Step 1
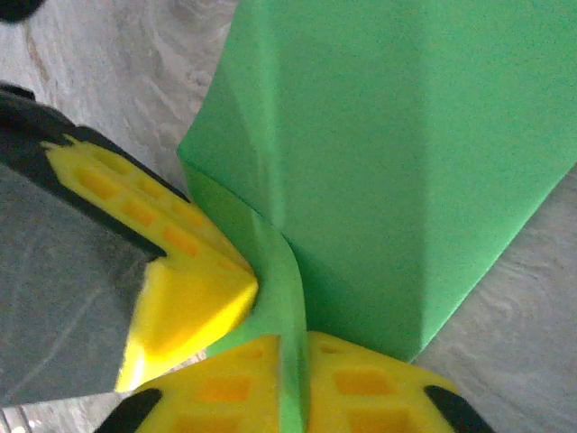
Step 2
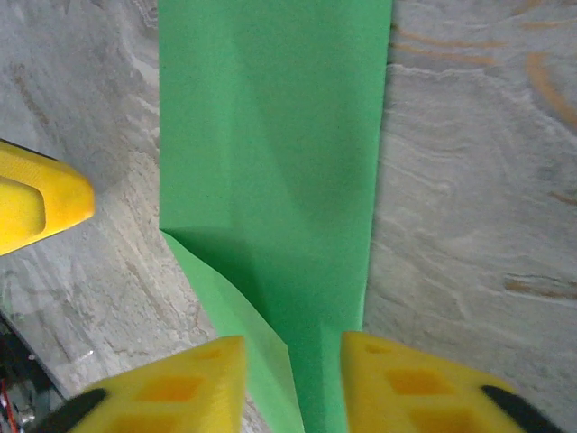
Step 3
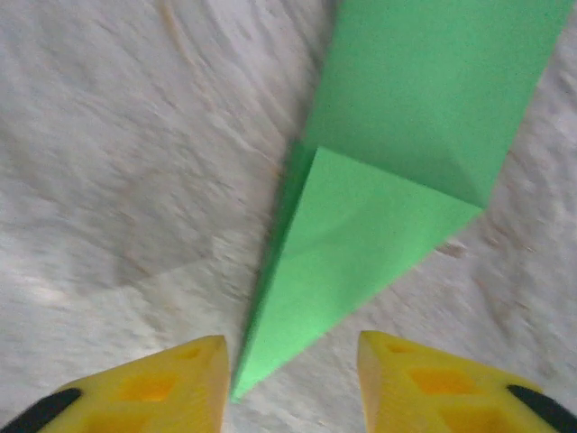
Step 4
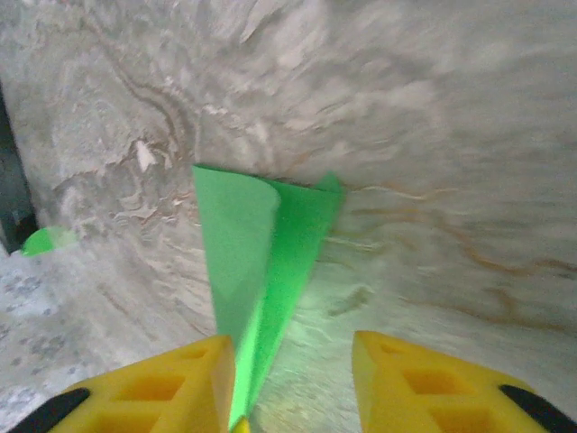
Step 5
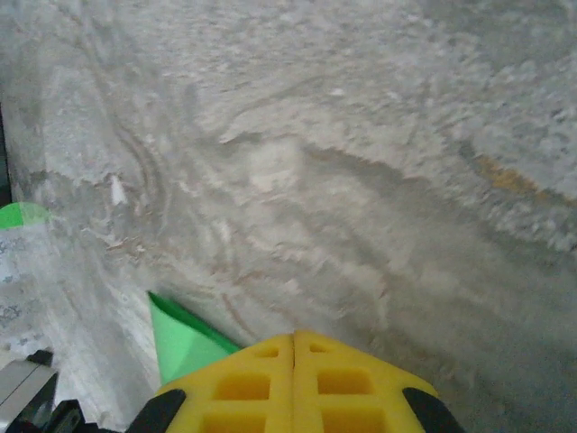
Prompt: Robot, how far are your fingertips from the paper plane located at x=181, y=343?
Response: 0.087 metres

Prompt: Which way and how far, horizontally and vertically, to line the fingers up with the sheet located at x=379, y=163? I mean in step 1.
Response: right 0.020 metres, up 0.048 metres

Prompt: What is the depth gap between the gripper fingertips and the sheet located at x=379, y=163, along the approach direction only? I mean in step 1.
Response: 0.010 metres

